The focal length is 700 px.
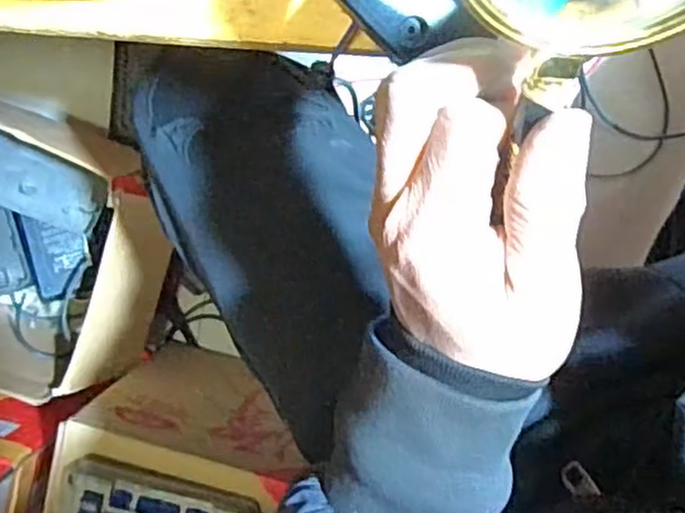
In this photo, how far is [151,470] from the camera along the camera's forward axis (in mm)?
625

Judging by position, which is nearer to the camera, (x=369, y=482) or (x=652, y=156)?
(x=369, y=482)

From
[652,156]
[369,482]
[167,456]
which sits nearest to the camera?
[369,482]

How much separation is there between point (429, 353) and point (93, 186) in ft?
2.06

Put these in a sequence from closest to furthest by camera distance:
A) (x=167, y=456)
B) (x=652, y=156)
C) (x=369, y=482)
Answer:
(x=369, y=482) < (x=167, y=456) < (x=652, y=156)

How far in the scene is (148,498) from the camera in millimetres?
618

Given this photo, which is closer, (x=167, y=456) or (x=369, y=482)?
(x=369, y=482)

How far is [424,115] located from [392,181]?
0.03 m

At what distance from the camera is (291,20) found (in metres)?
0.31

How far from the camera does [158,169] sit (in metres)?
0.48

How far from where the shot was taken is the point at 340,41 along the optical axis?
31.2 centimetres

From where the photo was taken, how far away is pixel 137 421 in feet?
2.21

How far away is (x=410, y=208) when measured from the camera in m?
0.24

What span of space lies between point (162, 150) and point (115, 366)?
1.303 ft

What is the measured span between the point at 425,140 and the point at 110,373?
63.6 centimetres

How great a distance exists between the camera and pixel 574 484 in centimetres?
37.3

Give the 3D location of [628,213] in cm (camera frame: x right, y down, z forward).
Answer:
(33.4, -5.5, 83.8)

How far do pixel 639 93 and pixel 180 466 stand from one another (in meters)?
0.64

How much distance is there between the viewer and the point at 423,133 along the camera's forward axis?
0.24 m

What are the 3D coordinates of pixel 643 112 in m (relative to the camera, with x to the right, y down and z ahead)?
(0.350, -0.171, 0.814)

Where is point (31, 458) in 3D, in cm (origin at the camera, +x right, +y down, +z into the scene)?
(-29.2, 18.4, 68.2)

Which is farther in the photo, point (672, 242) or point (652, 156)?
point (652, 156)

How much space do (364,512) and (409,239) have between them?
0.12 metres
